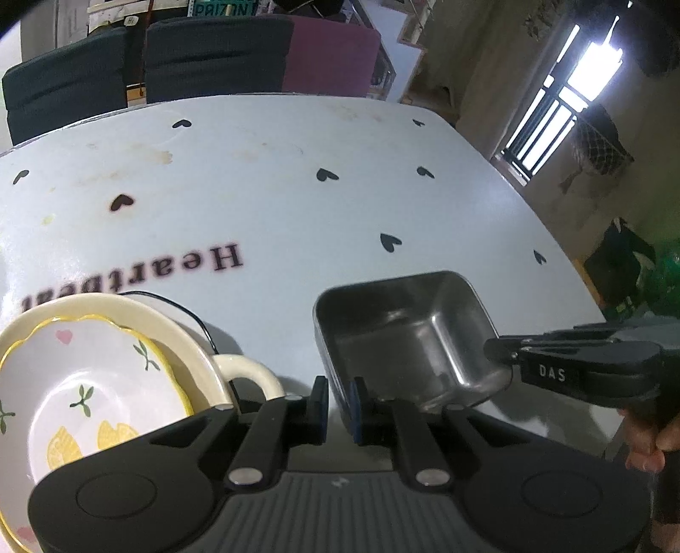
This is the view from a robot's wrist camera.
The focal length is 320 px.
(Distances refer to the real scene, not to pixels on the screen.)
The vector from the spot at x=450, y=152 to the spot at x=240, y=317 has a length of 47 cm.
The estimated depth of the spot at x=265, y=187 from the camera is 32 cm.
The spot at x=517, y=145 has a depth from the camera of 213 cm.
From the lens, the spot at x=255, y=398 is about 21 cm away.
